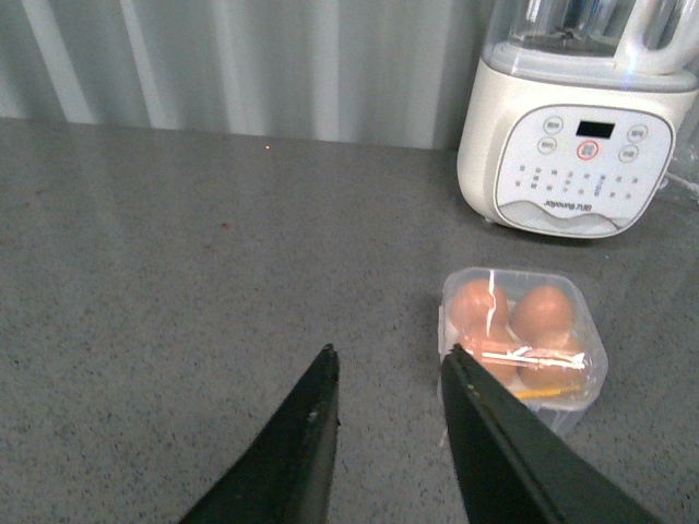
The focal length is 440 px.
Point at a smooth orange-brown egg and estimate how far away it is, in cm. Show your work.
Position in the image: (544, 310)
Endpoints: (510, 321), (571, 303)
Size in pixels = √((571 − 510)² + (321 − 303)²) = 64 px
Real size ≈ 4.5 cm
Depth = focal length × real size ÷ size in pixels = 440 × 4.5 ÷ 64 = 30.9 cm
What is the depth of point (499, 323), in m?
0.290
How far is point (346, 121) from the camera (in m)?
0.704
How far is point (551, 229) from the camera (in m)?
0.458
